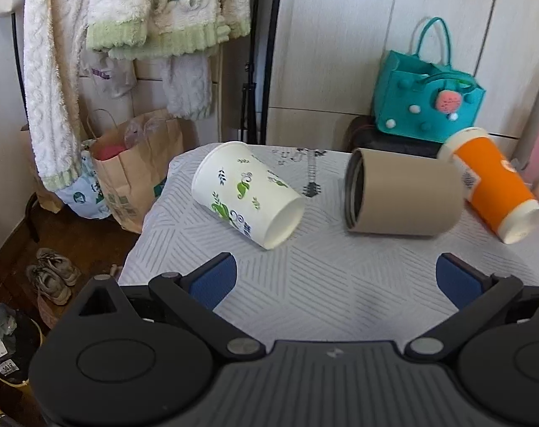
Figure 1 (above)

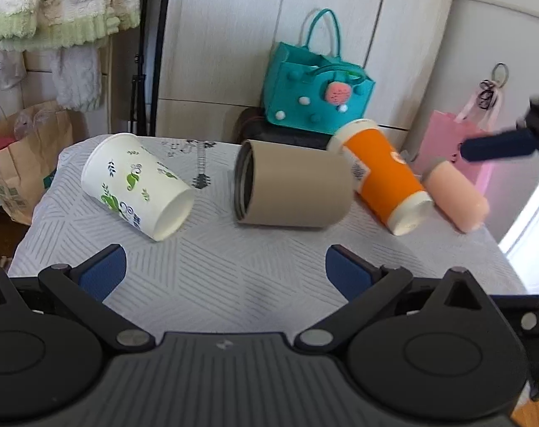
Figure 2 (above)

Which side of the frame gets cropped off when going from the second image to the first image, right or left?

right

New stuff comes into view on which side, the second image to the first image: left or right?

left

